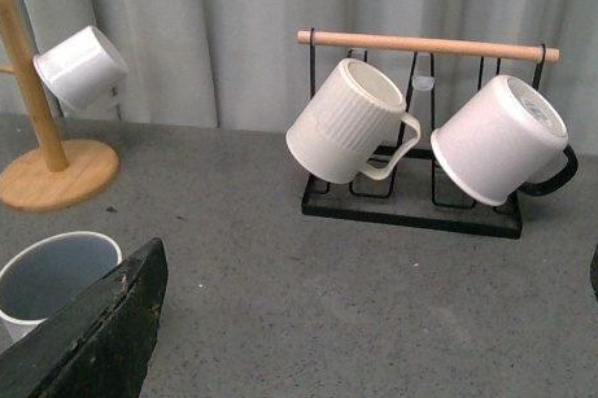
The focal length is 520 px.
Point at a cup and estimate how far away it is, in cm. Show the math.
Pixel: (358, 106)
Edge pixels: (320, 177), (392, 83)
Span in the image = √((392 − 320)² + (177 − 83)²) = 118 px
Physical span ≈ 11.2 cm
Depth = focal length × physical span ÷ span in the image = 520 × 11.2 ÷ 118 = 49.4 cm
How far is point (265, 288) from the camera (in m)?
0.457
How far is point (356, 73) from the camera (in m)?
0.478
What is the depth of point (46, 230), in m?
0.523
